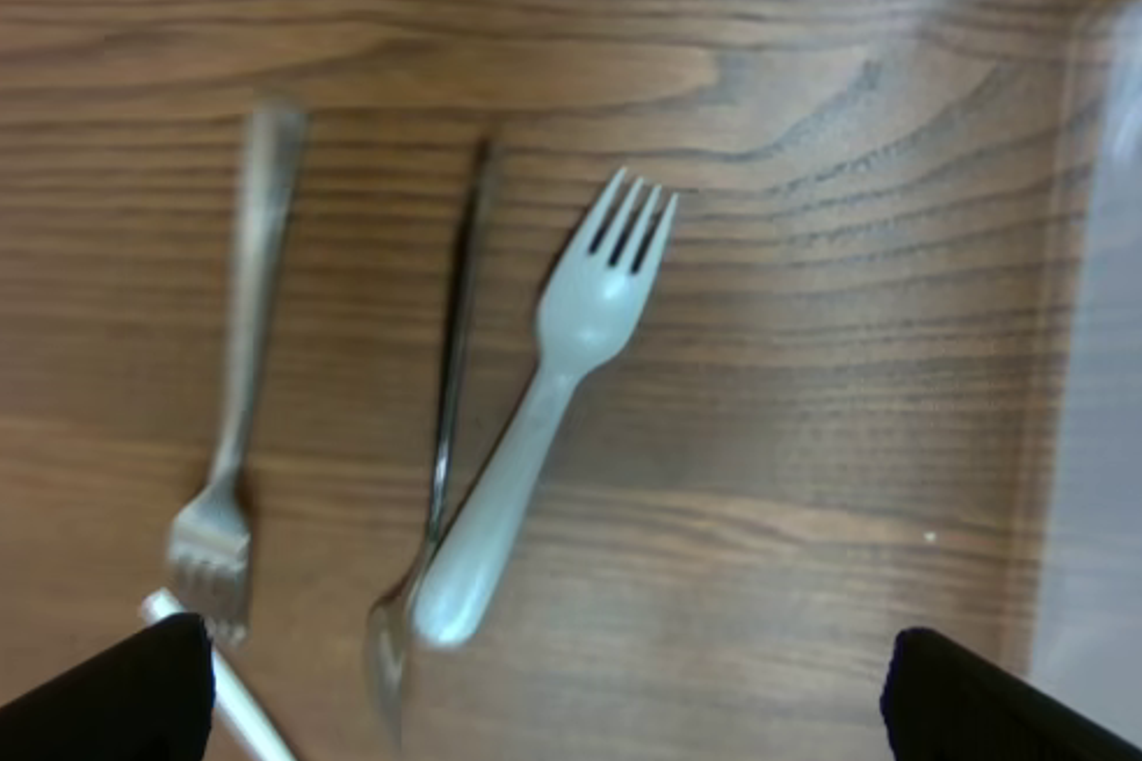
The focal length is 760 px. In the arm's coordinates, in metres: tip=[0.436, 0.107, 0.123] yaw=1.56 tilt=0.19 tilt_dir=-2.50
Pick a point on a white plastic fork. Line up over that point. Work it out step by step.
White plastic fork: at (604, 274)
Going straight down, the gripper lands at: (600, 370)
Offset right in the image ≈ 0.001 m
Offset up in the image ≈ 0.028 m
Image right, in the arm's axes = (cos(yaw), sin(yaw)) = (cos(1.56), sin(1.56)) = (0.011, 1.000)
Image up, in the arm's axes = (-sin(yaw), cos(yaw)) = (-1.000, 0.011)
Move = offset right · image right + offset up · image up = 0.001 · (0.011, 1.000) + 0.028 · (-1.000, 0.011) = (-0.028, 0.001) m
Target = tip + move = (0.436, 0.107) + (-0.028, 0.001) = (0.408, 0.108) m
Distance to move = √((-0.028)² + 0.001²) = 0.028 m
Lined up already (within 0.02 m)? 0.028 ≥ 0.02, so no
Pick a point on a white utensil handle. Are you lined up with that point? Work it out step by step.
White utensil handle: at (465, 571)
Going straight down, the gripper lands at: (600, 370)
Offset right in the image ≈ -0.040 m
Offset up in the image ≈ -0.068 m
Image right, in the arm's axes = (cos(yaw), sin(yaw)) = (cos(1.56), sin(1.56)) = (0.011, 1.000)
Image up, in the arm's axes = (-sin(yaw), cos(yaw)) = (-1.000, 0.011)
Move = offset right · image right + offset up · image up = -0.040 · (0.011, 1.000) + (-0.068) · (-1.000, 0.011) = (0.068, -0.041) m
Target = tip + move = (0.436, 0.107) + (0.068, -0.041) = (0.504, 0.066) m
Distance to move = √(0.068² + (-0.041)²) = 0.079 m
Lined up (within 0.02 m)? 0.079 ≥ 0.02, so no
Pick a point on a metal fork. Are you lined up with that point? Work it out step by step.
Metal fork: at (207, 532)
Going straight down, the gripper lands at: (600, 370)
Offset right in the image ≈ -0.124 m
Offset up in the image ≈ -0.059 m
Image right, in the arm's axes = (cos(yaw), sin(yaw)) = (cos(1.56), sin(1.56)) = (0.011, 1.000)
Image up, in the arm's axes = (-sin(yaw), cos(yaw)) = (-1.000, 0.011)
Move = offset right · image right + offset up · image up = -0.124 · (0.011, 1.000) + (-0.059) · (-1.000, 0.011) = (0.058, -0.125) m
Target = tip + move = (0.436, 0.107) + (0.058, -0.125) = (0.494, -0.018) m
Distance to move = √(0.058² + (-0.125)²) = 0.138 m
Lined up (within 0.02 m)? 0.138 ≥ 0.02, so no
